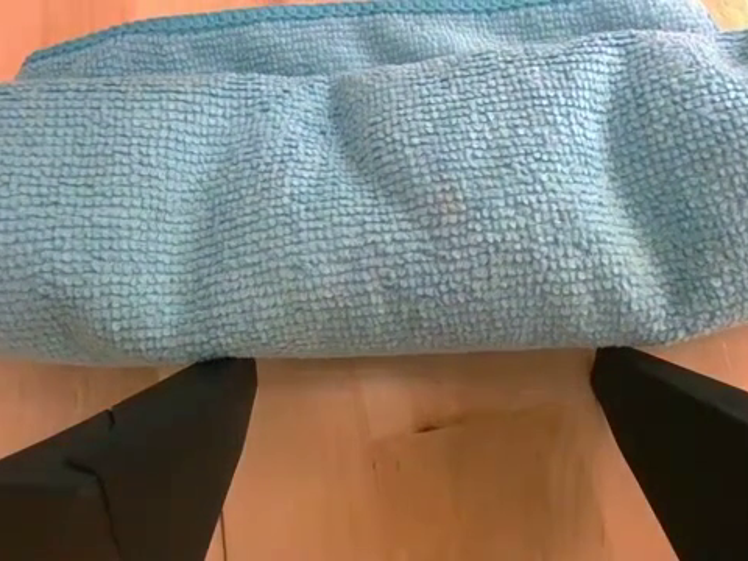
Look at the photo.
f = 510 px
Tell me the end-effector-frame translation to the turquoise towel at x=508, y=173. right by 0.010 meters, up by 0.042 meters, back by 0.003 meters
